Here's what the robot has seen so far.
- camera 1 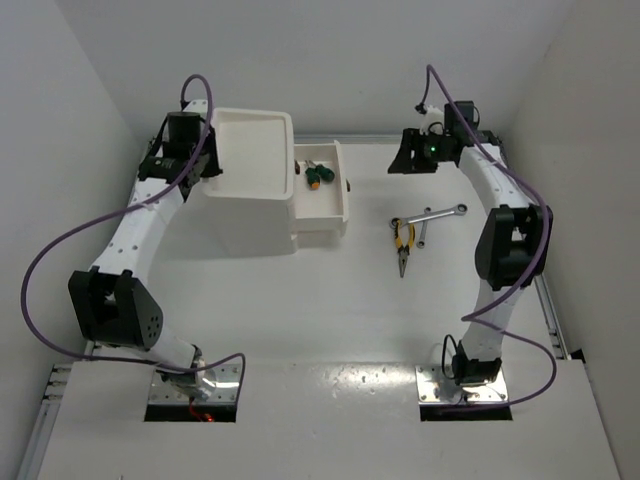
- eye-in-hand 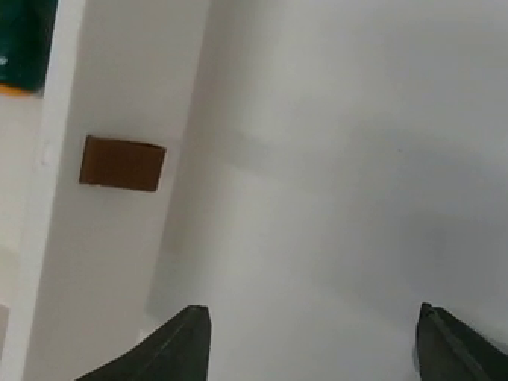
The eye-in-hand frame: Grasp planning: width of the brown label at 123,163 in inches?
0.8 in
